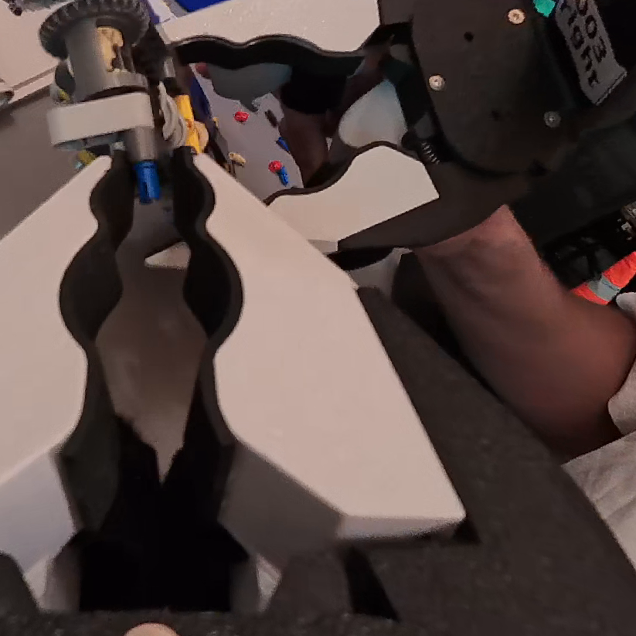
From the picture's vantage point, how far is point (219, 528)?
0.231 meters

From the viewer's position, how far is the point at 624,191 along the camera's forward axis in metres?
1.328

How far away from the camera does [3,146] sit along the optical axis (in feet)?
0.789

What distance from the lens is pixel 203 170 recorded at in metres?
0.121

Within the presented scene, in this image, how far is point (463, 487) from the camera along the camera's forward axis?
7.7 cm

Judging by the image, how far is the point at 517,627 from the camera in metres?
0.067

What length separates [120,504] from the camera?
0.203 m

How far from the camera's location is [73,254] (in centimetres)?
9.5

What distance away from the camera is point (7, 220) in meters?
0.222
